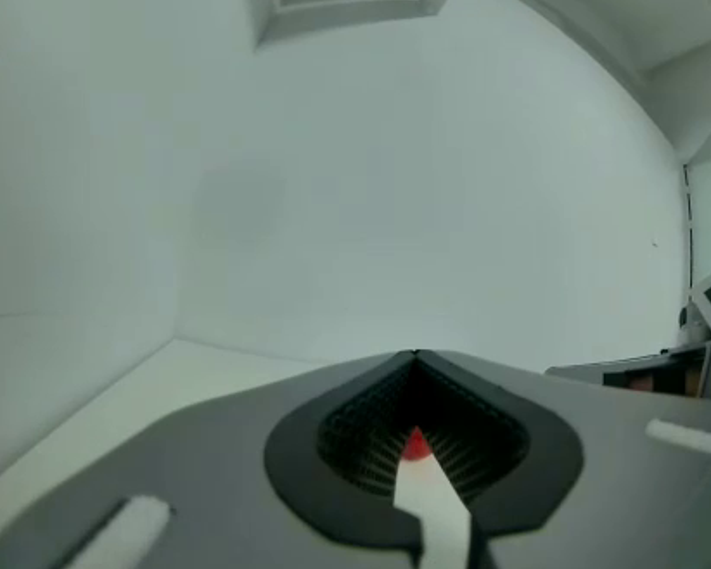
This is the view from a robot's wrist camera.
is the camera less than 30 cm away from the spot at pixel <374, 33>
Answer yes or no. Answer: no
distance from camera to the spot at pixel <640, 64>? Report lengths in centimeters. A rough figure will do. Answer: 108 cm.
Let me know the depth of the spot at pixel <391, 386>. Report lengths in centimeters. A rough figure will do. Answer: Its depth is about 10 cm.
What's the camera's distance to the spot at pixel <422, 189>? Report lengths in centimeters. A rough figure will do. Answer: Roughly 70 cm from the viewpoint.
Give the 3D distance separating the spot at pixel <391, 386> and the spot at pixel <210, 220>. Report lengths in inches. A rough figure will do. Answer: I'd say 26 in.
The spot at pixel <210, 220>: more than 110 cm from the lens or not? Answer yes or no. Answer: no
